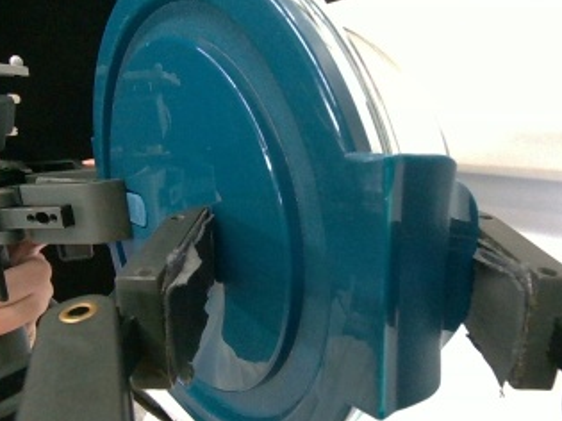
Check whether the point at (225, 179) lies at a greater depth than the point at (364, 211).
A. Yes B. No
A
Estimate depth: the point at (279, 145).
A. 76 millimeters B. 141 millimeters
A
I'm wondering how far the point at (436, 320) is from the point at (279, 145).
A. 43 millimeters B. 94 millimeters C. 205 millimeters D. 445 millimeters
A
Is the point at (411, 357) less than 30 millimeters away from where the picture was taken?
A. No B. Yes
A
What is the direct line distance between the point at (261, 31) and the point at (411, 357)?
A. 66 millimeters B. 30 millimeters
A
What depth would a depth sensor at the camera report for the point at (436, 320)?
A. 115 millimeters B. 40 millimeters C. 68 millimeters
C
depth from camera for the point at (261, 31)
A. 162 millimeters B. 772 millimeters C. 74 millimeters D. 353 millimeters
C
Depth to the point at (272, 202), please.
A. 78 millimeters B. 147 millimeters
A
